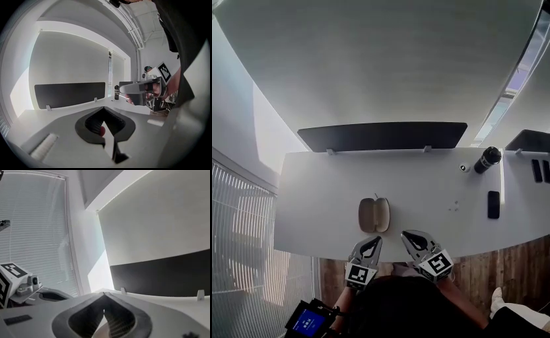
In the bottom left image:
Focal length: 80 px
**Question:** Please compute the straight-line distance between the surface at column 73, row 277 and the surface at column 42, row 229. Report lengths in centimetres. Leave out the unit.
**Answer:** 57.1

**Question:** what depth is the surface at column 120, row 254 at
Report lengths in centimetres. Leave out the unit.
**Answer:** 87.1

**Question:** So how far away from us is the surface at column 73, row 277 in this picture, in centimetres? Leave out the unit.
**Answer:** 79.6

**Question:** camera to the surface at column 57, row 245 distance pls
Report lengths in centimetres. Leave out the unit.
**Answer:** 75.6

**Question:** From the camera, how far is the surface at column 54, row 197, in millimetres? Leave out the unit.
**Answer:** 788

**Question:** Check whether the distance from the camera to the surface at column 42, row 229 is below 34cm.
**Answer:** No

